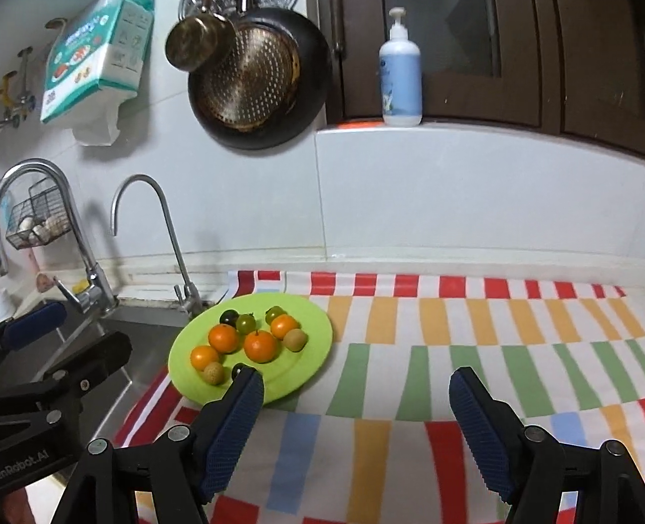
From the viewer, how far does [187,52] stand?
1.004ft

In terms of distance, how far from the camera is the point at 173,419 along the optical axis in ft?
0.946

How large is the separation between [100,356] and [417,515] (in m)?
0.244

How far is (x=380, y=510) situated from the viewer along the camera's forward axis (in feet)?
0.605

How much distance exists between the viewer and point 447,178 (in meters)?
0.414

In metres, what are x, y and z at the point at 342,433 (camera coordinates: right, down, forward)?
(0.015, 0.162, 0.261)

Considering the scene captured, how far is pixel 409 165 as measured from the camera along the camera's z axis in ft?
1.371

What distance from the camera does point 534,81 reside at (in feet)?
1.176

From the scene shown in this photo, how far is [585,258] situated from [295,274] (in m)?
0.516

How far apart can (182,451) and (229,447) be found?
0.016 meters

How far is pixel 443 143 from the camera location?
15.43 inches

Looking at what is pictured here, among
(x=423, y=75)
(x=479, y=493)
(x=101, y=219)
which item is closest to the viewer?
(x=479, y=493)

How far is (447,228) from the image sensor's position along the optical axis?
0.448 meters

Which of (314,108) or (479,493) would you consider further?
(314,108)

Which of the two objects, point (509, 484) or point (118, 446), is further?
point (118, 446)

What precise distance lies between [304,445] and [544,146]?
0.501 metres

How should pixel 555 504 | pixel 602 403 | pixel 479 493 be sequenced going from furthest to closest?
pixel 602 403
pixel 479 493
pixel 555 504

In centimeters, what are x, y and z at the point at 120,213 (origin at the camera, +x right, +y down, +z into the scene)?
(-44.5, -11.3, 56.5)

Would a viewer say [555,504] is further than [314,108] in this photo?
No

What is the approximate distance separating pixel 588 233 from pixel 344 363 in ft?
1.523

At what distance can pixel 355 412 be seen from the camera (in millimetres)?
282

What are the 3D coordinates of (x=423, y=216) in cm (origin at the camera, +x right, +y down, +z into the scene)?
(15.2, -7.0, 44.9)

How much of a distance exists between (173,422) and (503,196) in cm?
53.8
